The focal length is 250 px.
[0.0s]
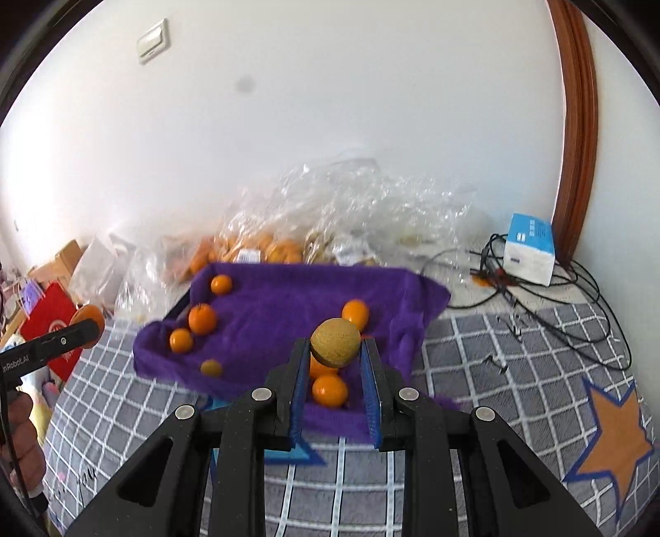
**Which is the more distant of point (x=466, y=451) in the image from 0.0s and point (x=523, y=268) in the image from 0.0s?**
point (x=523, y=268) in the image from 0.0s

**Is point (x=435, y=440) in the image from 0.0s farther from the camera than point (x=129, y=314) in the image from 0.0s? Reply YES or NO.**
NO

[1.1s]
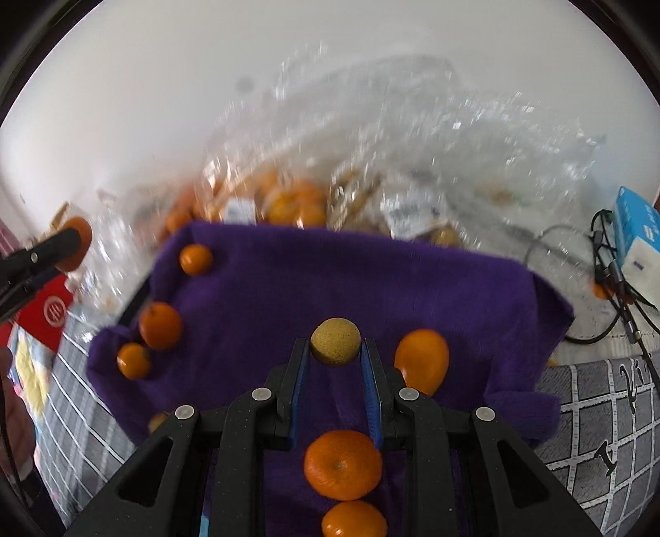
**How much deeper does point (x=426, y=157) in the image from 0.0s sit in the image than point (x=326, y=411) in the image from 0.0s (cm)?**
19.3

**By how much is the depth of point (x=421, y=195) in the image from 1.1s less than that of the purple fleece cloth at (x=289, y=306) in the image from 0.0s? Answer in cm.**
15.8

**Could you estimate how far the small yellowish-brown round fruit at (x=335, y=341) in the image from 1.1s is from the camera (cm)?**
11.1

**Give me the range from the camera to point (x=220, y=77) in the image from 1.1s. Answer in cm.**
21.4

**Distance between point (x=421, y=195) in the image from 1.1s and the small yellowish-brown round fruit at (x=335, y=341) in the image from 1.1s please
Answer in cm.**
13.9

